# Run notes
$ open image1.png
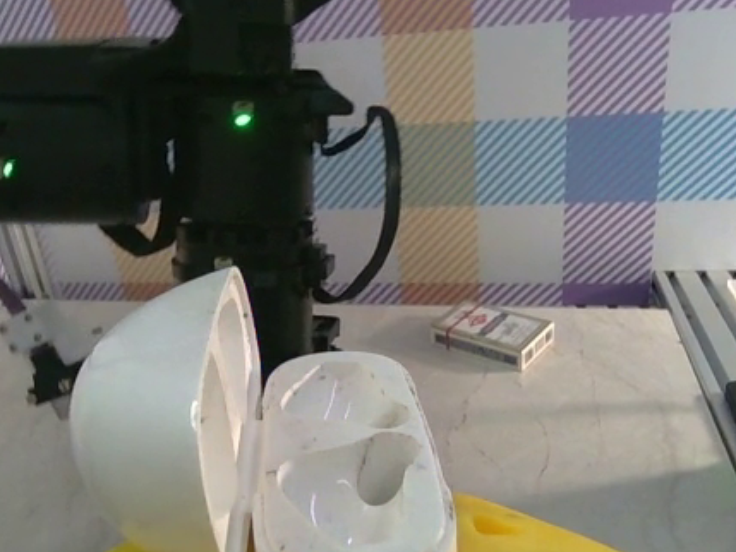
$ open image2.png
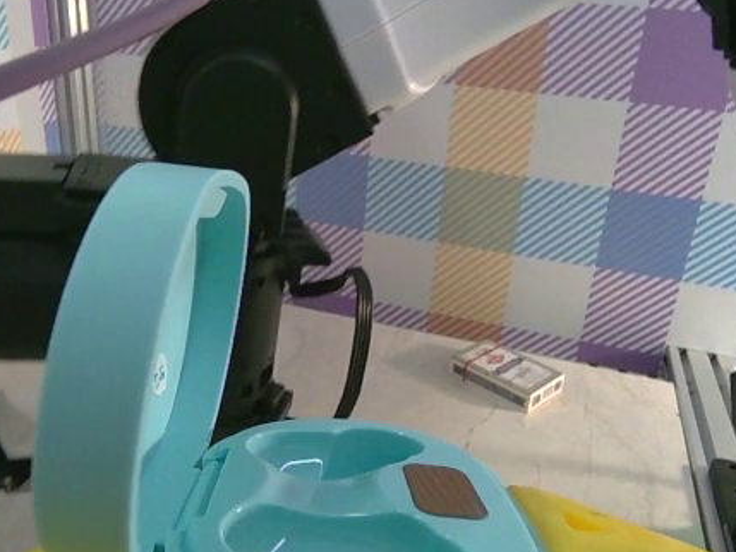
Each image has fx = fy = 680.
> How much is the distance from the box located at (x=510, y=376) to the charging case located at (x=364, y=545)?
Looks like 0.564 m.
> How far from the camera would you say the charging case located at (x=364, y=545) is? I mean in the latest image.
Close to 0.072 m.
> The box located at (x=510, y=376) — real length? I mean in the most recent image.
Best guess, 0.093 m.
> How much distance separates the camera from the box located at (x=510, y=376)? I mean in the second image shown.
I'd say 0.615 m.
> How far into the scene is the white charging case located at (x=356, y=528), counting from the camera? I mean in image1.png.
That's 0.064 m.
